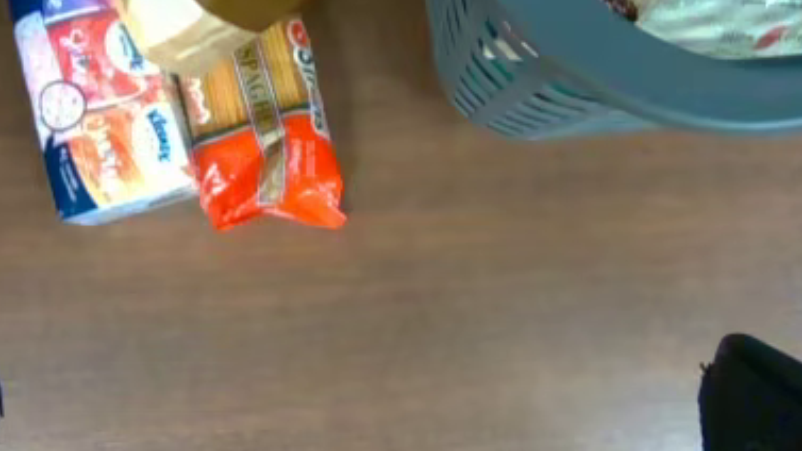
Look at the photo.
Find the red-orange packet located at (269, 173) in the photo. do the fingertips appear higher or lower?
Lower.
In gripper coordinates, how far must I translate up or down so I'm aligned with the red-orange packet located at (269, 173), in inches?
4.5 down
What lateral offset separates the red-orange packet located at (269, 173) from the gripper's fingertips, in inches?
2.3 left
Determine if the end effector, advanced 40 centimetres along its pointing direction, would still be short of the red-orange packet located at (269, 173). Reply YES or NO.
NO.
